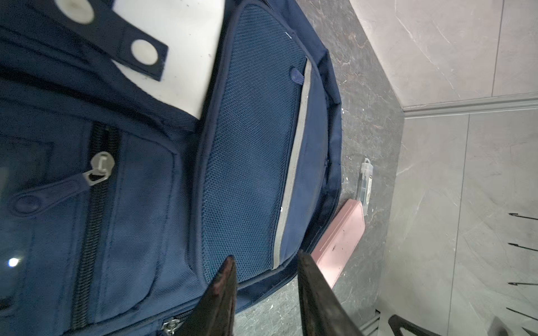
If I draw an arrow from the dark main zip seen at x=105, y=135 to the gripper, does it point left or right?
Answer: right
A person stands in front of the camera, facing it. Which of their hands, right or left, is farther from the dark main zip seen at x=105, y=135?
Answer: left
